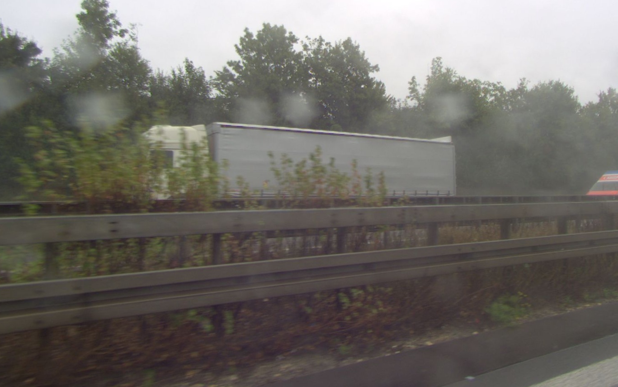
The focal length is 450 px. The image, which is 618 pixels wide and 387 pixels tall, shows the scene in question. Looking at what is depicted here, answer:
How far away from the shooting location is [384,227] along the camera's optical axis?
5.08 m

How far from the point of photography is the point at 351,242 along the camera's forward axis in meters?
4.85

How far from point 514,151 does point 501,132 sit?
3.53m

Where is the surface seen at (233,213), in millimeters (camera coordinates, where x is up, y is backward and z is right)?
(-168, -3940, -662)

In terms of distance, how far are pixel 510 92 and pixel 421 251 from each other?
5080 centimetres

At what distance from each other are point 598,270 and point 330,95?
103 feet

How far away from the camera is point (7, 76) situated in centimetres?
2424

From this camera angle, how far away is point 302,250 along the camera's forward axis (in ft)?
14.5

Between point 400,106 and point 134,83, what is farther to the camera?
point 400,106

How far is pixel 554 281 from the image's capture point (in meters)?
5.86

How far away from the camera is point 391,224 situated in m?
5.05

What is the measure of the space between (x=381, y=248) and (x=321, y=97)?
32.6m

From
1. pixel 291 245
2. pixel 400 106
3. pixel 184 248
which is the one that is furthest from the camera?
pixel 400 106

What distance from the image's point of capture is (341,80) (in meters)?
35.5

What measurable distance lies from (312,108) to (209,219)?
1281 inches

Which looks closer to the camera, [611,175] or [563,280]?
[563,280]

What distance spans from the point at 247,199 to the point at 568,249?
14.8 ft

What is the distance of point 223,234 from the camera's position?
12.8ft

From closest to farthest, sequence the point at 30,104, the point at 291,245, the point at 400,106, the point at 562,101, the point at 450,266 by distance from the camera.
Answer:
1. the point at 291,245
2. the point at 450,266
3. the point at 30,104
4. the point at 400,106
5. the point at 562,101

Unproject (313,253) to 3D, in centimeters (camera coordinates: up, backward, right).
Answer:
(-57, -445, 5)

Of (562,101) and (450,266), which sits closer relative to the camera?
(450,266)

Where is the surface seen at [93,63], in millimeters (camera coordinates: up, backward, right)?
(7690, -27339, -13250)

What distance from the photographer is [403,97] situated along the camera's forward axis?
1567 inches
